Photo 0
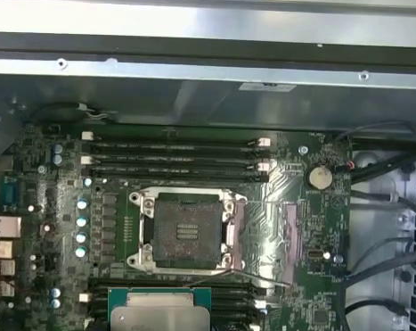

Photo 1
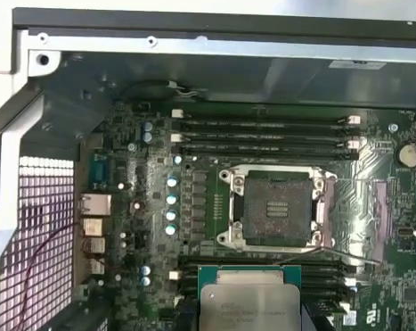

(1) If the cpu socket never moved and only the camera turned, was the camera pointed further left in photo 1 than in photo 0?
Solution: yes
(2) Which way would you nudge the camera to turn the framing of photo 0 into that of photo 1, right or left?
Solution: left
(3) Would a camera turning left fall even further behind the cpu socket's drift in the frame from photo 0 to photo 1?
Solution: yes
